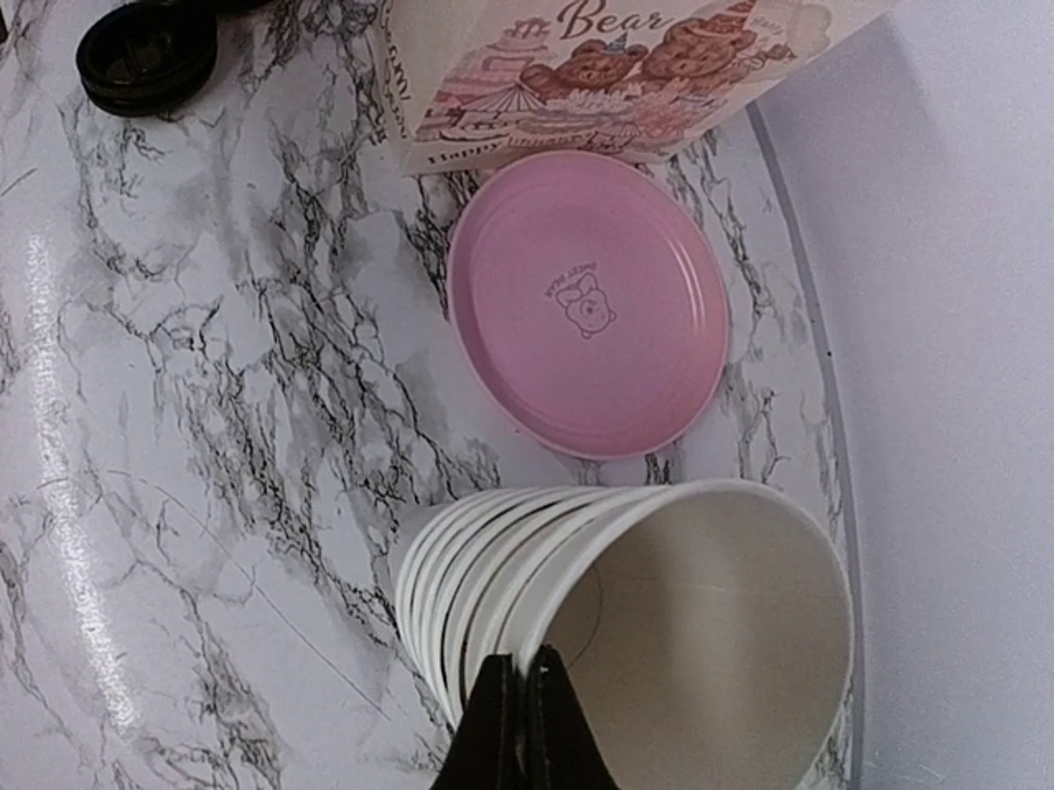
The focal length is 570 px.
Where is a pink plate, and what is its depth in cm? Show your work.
Position in the image: (590, 302)
Edges: (519, 162), (660, 444)
Size in the image = √((660 - 519)² + (444 - 162)²) = 315 px
Actual size ≈ 19.7 cm
Distance from the camera = focal length · actual size / size in the image = 570 · 19.7 / 315 = 35.6 cm
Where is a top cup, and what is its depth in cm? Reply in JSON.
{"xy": [708, 642], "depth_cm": 14.2}
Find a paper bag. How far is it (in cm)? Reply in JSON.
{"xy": [610, 66], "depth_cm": 24.7}
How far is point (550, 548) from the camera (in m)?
0.107
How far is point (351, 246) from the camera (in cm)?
31.5
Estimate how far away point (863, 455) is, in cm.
45.2
